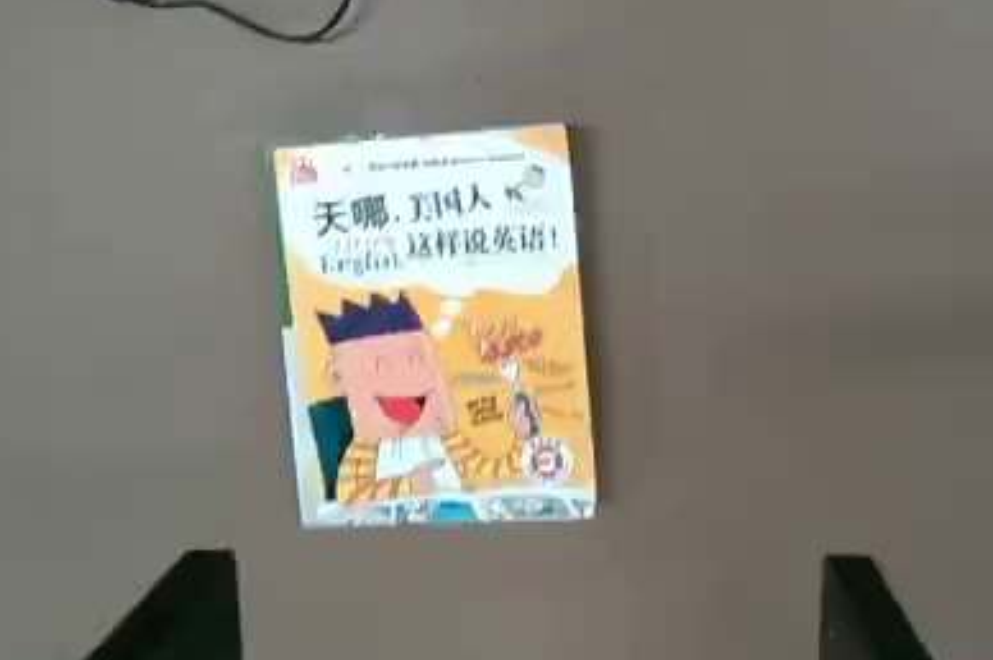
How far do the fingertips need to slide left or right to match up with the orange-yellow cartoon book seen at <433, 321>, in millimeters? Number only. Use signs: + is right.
-91
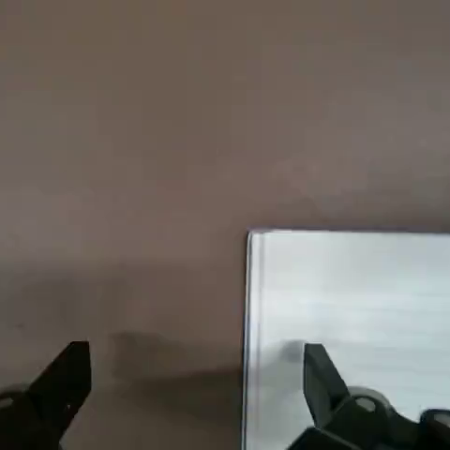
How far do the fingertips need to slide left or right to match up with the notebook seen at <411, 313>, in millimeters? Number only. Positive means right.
+93
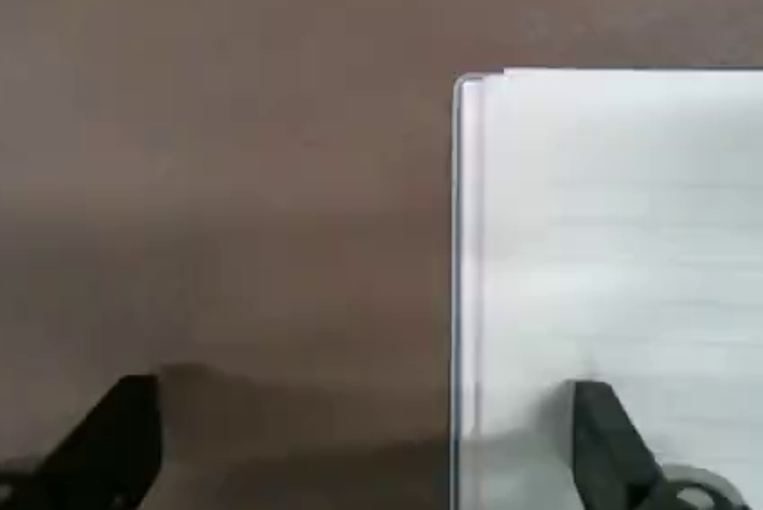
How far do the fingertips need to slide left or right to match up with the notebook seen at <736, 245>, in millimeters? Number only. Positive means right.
+78
